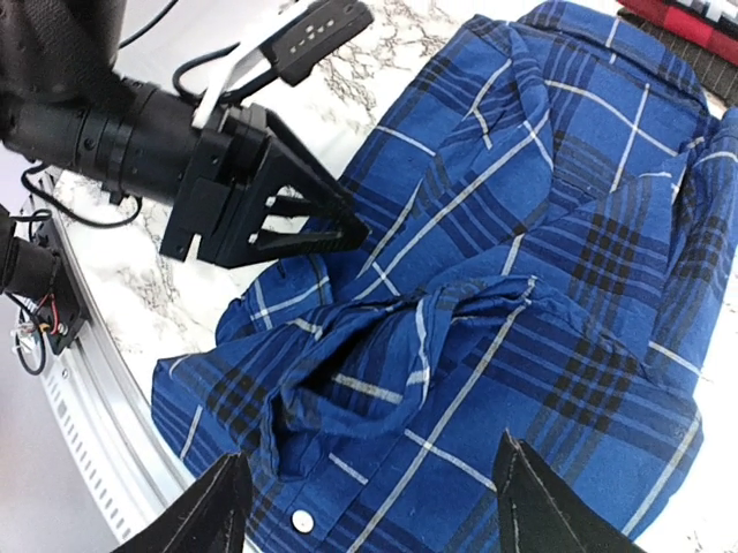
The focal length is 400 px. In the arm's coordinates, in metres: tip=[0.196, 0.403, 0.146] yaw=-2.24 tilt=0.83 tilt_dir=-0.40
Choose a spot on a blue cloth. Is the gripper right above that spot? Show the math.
Blue cloth: at (532, 290)
Where the gripper would land: (417, 442)
Gap right in the image ≈ 0.061 m
Gap up in the image ≈ 0.070 m
Image right, in the arm's axes = (cos(yaw), sin(yaw)) = (cos(-2.24), sin(-2.24)) = (-0.620, -0.784)
Image up, in the arm's axes = (-sin(yaw), cos(yaw)) = (0.784, -0.620)
Move = gap right × image right + gap up × image up = 0.061 × (-0.620, -0.784) + 0.070 × (0.784, -0.620) = (0.017, -0.091) m
Target = tip + move = (0.196, 0.403) + (0.017, -0.091) = (0.213, 0.312) m
Length of the move = √(0.017² + (-0.091)²) = 0.093 m
Lined up (within 0.02 m)? 0.093 ≥ 0.02, so no
